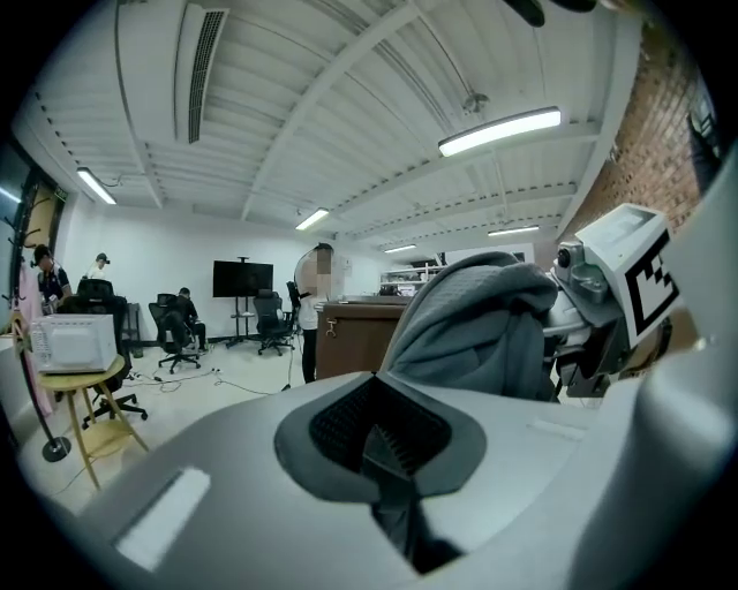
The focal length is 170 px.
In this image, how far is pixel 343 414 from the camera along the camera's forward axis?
0.075m

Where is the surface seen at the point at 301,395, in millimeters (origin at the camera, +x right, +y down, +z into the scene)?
(-35, 54, 75)

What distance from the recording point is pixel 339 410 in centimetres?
7.3

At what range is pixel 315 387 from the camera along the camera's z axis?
8.4cm

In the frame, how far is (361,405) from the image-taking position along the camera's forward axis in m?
0.090

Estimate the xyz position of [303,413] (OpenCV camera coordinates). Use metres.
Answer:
(-0.029, 0.053, 0.061)

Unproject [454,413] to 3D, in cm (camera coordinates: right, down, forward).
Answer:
(3.5, 5.3, 6.0)

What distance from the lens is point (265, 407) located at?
0.205 feet

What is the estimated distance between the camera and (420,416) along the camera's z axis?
68mm

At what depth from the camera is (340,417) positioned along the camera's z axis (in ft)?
0.242

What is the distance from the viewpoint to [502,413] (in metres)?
0.054

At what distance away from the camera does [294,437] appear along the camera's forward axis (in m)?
0.047
